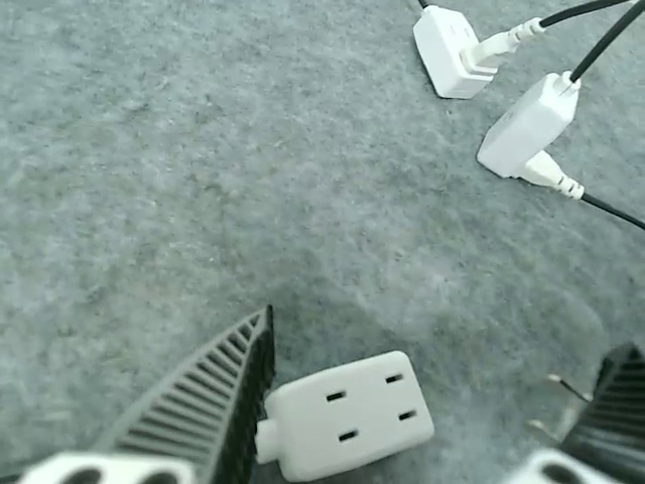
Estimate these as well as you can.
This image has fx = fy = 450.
Prompt: the spot at (585, 135) further than 0.1 m from cam
Response: Yep.

Prompt: Tell me the distance from the viewpoint to the white outlet block at (348, 413).
Response: About 0.142 m.

Prompt: What's the z-distance of the spot at (148, 268) from the camera?
Response: About 0.161 m.

Prompt: How far is the spot at (367, 344) from me, looking through this camera?
Response: About 0.176 m.

Prompt: From the camera, how far is the spot at (24, 165)?
Response: About 0.164 m.

Prompt: If I'm looking through this camera, how far away is the spot at (46, 247)?
Response: About 0.153 m.

Prompt: Which sits further from the lens, the spot at (126, 451) or the spot at (488, 172)?
Response: The spot at (488, 172).

Prompt: Let me check the distance from the spot at (585, 135) to the white outlet block at (348, 413).
Response: About 0.258 m.

